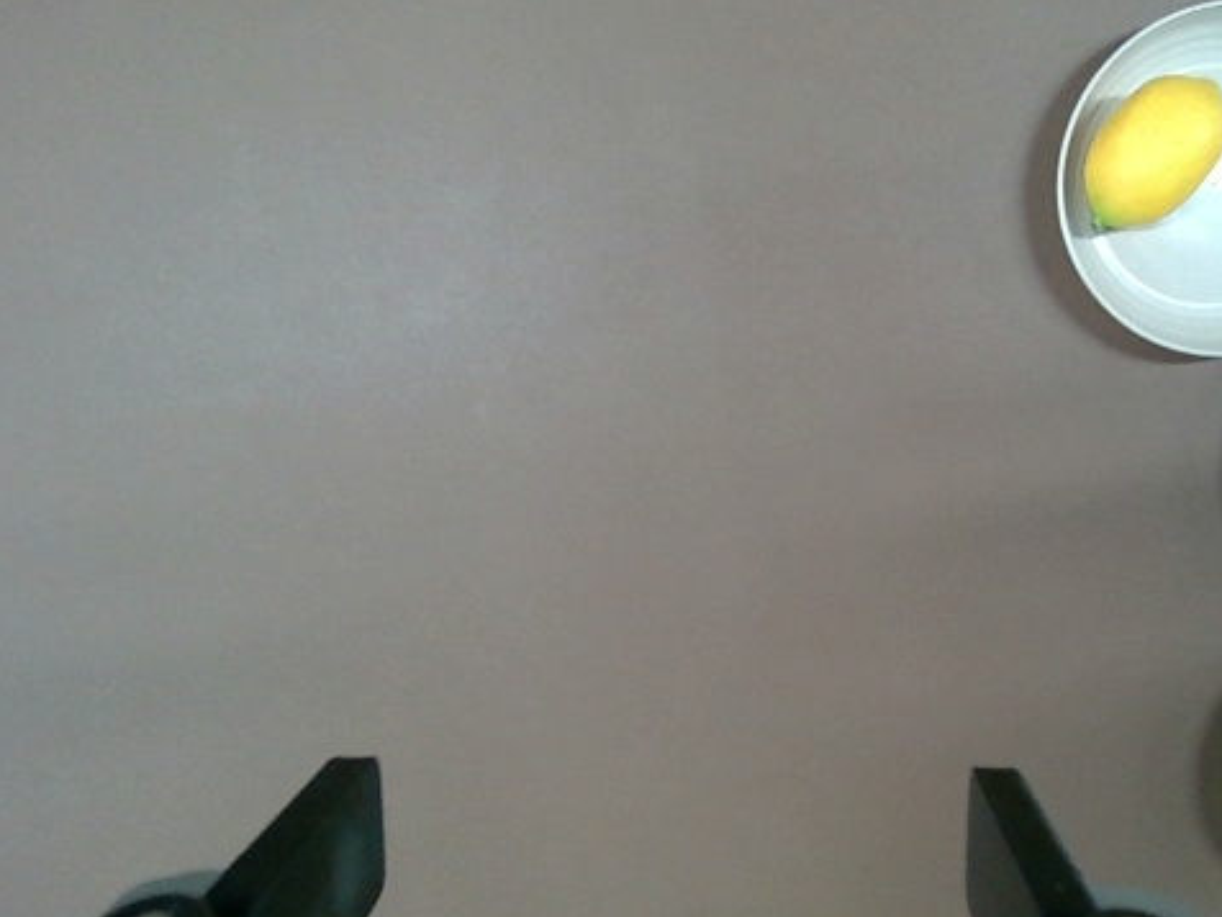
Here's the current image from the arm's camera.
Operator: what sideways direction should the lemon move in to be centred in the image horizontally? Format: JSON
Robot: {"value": "left"}
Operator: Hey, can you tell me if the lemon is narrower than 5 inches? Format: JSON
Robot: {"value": true}
